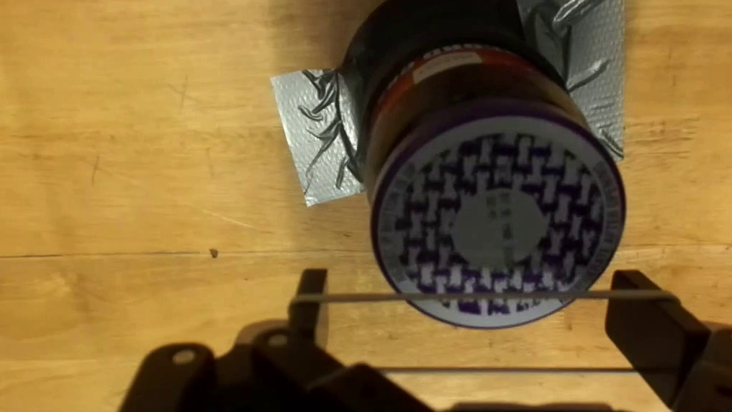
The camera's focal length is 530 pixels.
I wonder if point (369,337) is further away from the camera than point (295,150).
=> yep
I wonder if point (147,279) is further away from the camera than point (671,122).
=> yep
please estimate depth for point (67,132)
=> 272 millimetres
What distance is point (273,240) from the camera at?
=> 295 millimetres
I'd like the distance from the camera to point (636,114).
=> 257 millimetres
